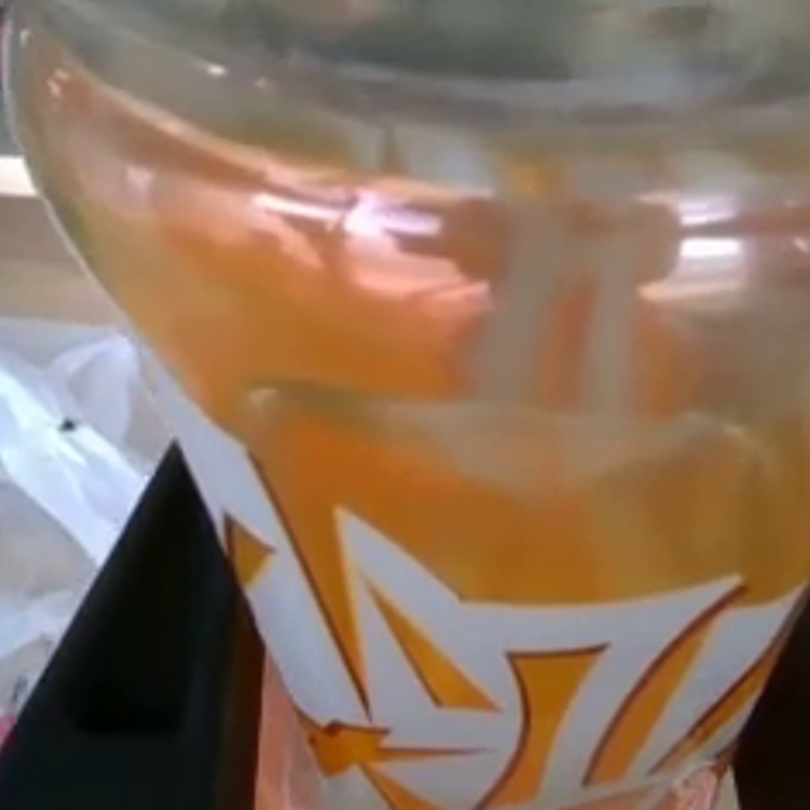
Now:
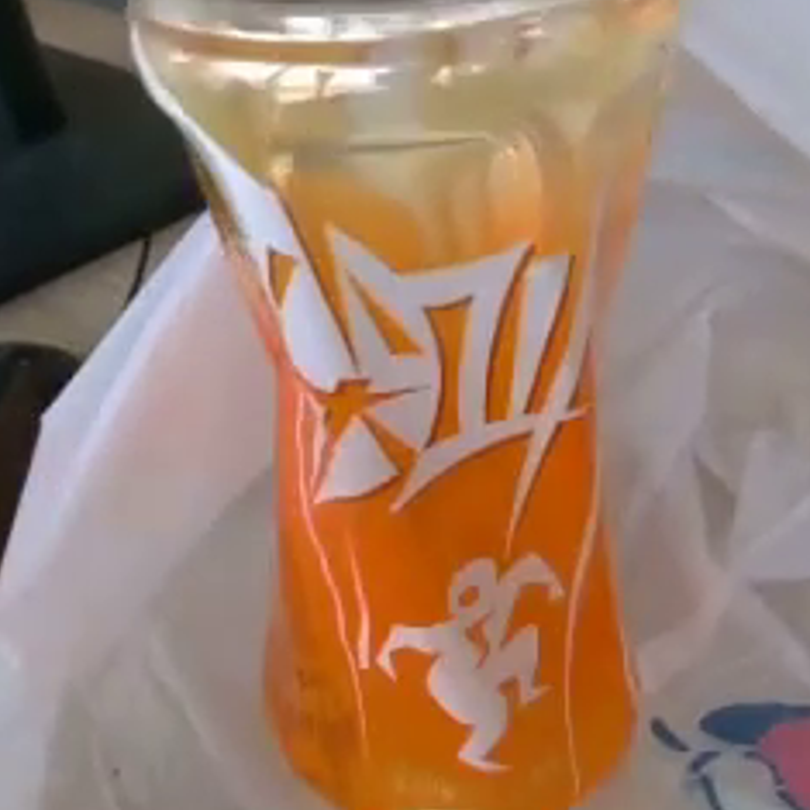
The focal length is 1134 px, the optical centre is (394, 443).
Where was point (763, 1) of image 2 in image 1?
out of view
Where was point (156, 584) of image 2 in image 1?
out of view
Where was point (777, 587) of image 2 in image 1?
out of view
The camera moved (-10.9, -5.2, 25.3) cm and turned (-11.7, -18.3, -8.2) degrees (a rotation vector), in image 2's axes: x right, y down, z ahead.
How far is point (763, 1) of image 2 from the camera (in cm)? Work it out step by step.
In image 1: out of view, so can't triangulate
Estimated depth ≈ 20.1 cm
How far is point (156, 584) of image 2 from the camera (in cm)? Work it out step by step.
In image 1: out of view, so can't triangulate
Estimated depth ≈ 20.4 cm
